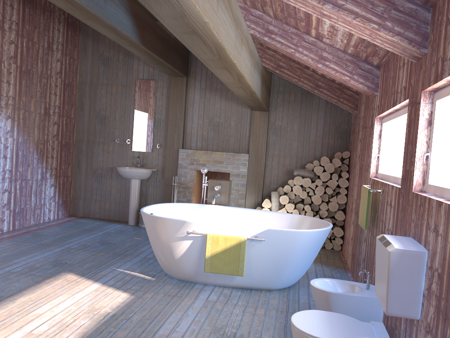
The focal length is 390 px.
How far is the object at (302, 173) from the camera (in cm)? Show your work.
Endpoints: (294, 171), (314, 175)
Actual size: about 31.0 cm
Size in pixels = sqrt((314 - 294)^2 + (175 - 171)^2) = 20 px
Distance = focal length * actual size / size in pixels = 390 * 31.0 / 20 = 604.5 cm
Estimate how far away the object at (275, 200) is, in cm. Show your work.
Endpoints: (275, 191), (275, 211)
Actual size: about 29.8 cm
Size in pixels = 211 - 191 = 20 px
Distance = focal length * actual size / size in pixels = 390 * 29.8 / 20 = 581.1 cm
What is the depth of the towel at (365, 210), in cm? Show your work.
Endpoints: (367, 185), (362, 228)
Actual size: about 38.6 cm
Size in pixels = sqrt((367 - 362)^2 + (228 - 185)^2) = 43 px
Distance = focal length * actual size / size in pixels = 390 * 38.6 / 43 = 350.1 cm
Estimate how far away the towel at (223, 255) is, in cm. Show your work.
Endpoints: (205, 253), (245, 257)
Actual size: about 36.6 cm
Size in pixels = sqrt((245 - 205)^2 + (257 - 253)^2) = 40 px
Distance = focal length * actual size / size in pixels = 390 * 36.6 / 40 = 356.9 cm
